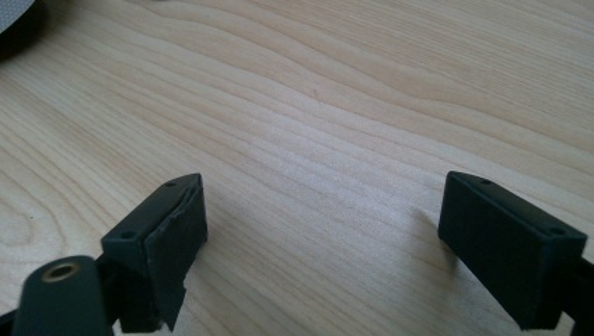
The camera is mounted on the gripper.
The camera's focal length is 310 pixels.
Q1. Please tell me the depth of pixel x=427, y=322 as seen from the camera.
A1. 3.5 in

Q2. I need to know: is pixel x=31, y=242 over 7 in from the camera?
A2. No

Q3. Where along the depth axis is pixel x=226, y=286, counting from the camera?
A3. 3.7 in

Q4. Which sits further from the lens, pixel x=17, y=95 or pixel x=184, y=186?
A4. Pixel x=17, y=95

